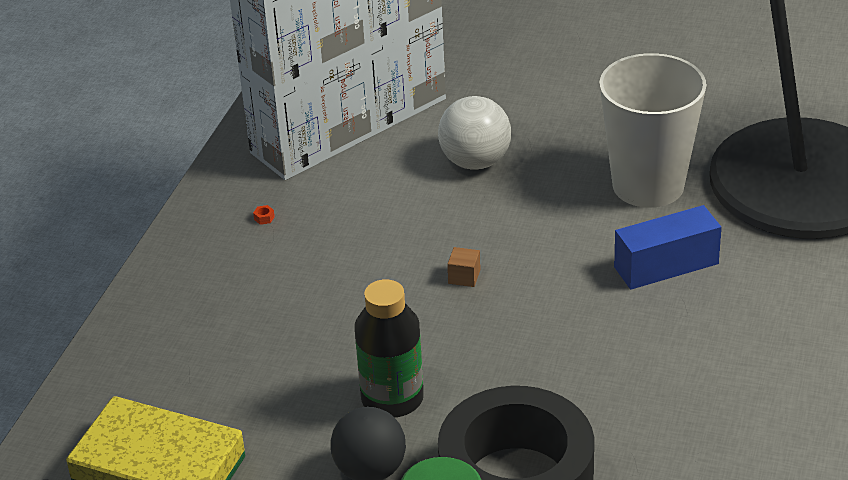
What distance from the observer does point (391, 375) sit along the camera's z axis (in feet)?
4.569

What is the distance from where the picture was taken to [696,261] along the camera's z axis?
5.034 ft

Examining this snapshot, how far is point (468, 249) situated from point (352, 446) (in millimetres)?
266

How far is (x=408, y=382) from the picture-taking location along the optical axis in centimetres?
140.4

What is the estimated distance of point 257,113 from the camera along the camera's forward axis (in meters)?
1.646

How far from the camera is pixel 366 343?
1.378 m

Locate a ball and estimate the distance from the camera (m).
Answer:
(368, 444), 1.333 m

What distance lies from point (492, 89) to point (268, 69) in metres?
0.265

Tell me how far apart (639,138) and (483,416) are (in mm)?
324

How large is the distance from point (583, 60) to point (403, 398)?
51.5 cm

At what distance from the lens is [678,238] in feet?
4.957

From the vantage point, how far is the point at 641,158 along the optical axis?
1.567 metres

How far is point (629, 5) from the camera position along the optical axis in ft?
6.117

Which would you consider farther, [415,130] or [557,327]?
[415,130]

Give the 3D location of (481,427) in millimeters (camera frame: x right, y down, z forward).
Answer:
(43, 141, 1363)

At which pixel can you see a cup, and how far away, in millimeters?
[651,137], 1547 millimeters

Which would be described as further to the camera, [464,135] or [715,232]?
[464,135]

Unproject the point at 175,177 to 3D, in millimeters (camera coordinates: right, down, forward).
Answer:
(-374, -94, 2729)
